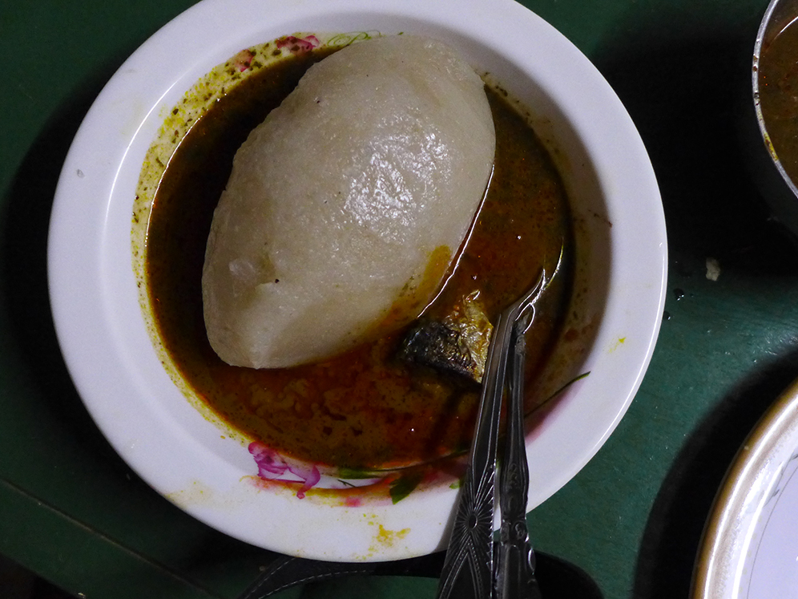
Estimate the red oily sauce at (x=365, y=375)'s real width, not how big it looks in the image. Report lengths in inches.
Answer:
5.9 in.
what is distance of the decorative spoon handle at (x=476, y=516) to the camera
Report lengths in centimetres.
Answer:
26.8 cm.
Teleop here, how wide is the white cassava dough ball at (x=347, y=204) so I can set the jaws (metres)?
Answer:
0.079 m.
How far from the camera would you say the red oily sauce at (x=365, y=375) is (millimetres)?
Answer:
303 mm.
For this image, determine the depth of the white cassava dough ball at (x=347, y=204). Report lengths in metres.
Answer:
0.268 m.
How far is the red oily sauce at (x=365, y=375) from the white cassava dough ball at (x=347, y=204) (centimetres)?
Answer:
6.7 cm.
